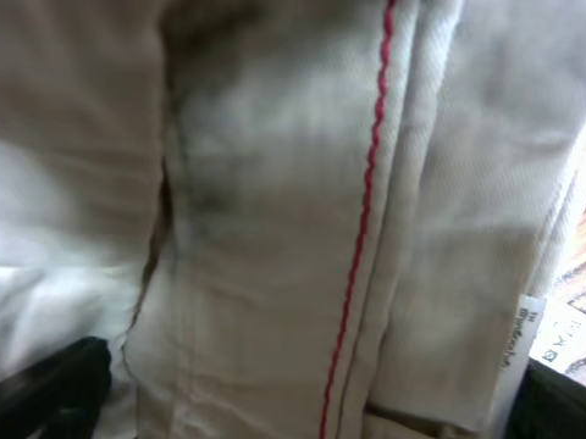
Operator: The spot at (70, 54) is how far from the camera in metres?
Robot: About 0.074 m
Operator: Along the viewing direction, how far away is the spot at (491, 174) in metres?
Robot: About 0.075 m
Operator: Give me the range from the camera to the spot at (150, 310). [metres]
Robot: About 0.088 m
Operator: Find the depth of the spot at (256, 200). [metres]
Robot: About 0.080 m
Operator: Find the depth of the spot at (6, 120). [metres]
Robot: About 0.076 m
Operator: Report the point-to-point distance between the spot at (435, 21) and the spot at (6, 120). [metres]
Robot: About 0.081 m
